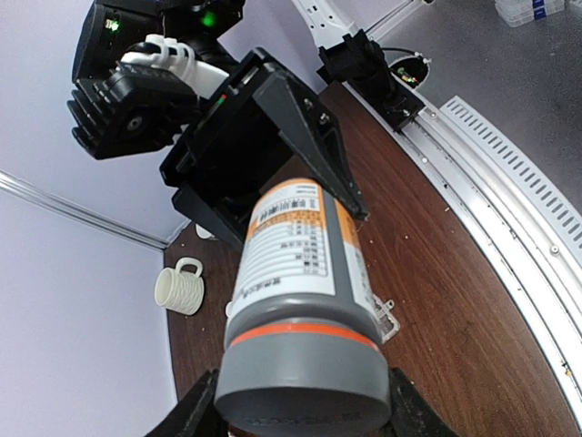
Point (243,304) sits 0.090 m from the camera.
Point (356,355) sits 0.072 m from the camera.
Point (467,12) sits 0.442 m from the camera.
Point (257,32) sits 0.562 m from the camera.
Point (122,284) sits 0.742 m from the camera.
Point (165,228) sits 0.917 m from the camera.
